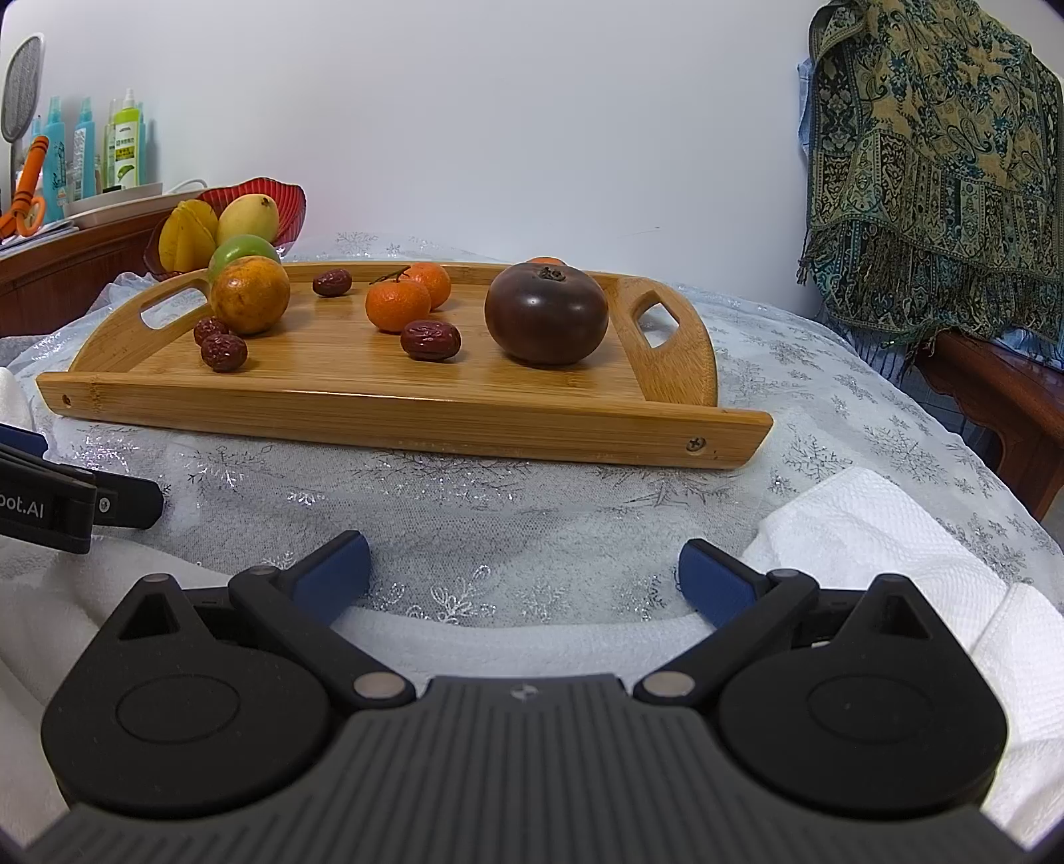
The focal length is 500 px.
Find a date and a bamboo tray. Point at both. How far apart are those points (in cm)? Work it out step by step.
Date: at (426, 340), depth ~ 24.2 cm
Bamboo tray: at (648, 421), depth ~ 18.0 cm
Offset in the image plane ~ 10.4 cm
Depth offset = 24.2 - 18.0 = 6.2 cm
Distance = sqrt(offset in the image plane**2 + depth offset**2) = sqrt(10.4**2 + 6.2**2) = 12.1 cm
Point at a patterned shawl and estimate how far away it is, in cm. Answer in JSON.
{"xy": [903, 199], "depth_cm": 46.1}
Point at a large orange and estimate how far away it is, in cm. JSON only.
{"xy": [393, 304], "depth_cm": 27.3}
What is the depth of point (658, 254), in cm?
67.7
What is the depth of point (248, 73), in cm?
56.2
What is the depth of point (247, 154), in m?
0.63
